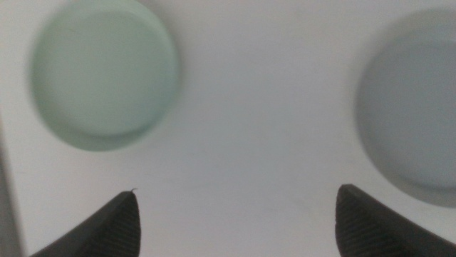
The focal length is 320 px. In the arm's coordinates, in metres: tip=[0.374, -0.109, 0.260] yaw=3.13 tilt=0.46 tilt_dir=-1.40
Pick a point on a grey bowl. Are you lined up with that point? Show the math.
Grey bowl: at (412, 107)
Spot straight below the gripper: (253, 175)
Gap right in the image ~ 0.174 m
Gap up in the image ~ 0.068 m
Image right, in the arm's axes = (cos(yaw), sin(yaw)) = (cos(3.13), sin(3.13)) = (-1.000, 0.012)
Image up, in the arm's axes = (-sin(yaw), cos(yaw)) = (-0.012, -1.000)
Move = gap right * image right + gap up * image up = 0.174 * (-1.000, 0.012) + 0.068 * (-0.012, -1.000) = (-0.175, -0.066) m
Target = tip + move = (0.374, -0.109) + (-0.175, -0.066) = (0.199, -0.175) m
Distance to move = sqrt((-0.175)**2 + (-0.066)**2) = 0.187 m
Lined up (within 0.02 m)? 0.187 >= 0.02, so no
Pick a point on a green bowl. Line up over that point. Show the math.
Green bowl: at (105, 75)
Spot straight below the gripper: (253, 175)
Gap right in the image ~ -0.175 m
Gap up in the image ~ 0.125 m
Image right, in the arm's axes = (cos(yaw), sin(yaw)) = (cos(3.13), sin(3.13)) = (-1.000, 0.012)
Image up, in the arm's axes = (-sin(yaw), cos(yaw)) = (-0.012, -1.000)
Move = gap right * image right + gap up * image up = -0.175 * (-1.000, 0.012) + 0.125 * (-0.012, -1.000) = (0.173, -0.127) m
Target = tip + move = (0.374, -0.109) + (0.173, -0.127) = (0.547, -0.236) m
Distance to move = sqrt(0.173**2 + (-0.127)**2) = 0.215 m
Lined up to begin with (within 0.02 m)? 0.215 >= 0.02, so no
